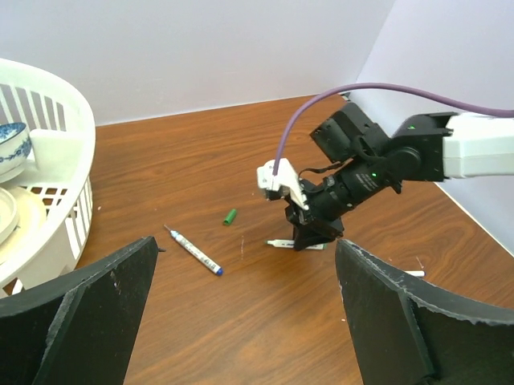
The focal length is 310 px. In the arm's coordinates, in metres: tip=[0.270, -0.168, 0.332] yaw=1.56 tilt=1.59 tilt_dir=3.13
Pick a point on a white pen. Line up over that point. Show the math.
White pen: pixel (195, 252)
Spot straight below the gripper: below the picture
Error right in the picture: about -0.032 m
Error up in the picture: about 0.182 m
Picture right, in the arm's axes = (cos(yaw), sin(yaw)) = (cos(1.56), sin(1.56)) = (0.011, 1.000)
Picture up, in the arm's axes = (-sin(yaw), cos(yaw)) = (-1.000, 0.011)
Move = error right * picture right + error up * picture up = -0.032 * (0.011, 1.000) + 0.182 * (-1.000, 0.011) = (-0.182, -0.030) m
Goal = tip + move = (0.270, -0.168) + (-0.182, -0.030) = (0.088, -0.198) m
Distance to move = sqrt((-0.182)^2 + (-0.030)^2) = 0.184 m
Lined up already (within 0.02 m)? 0.184 >= 0.02, so no
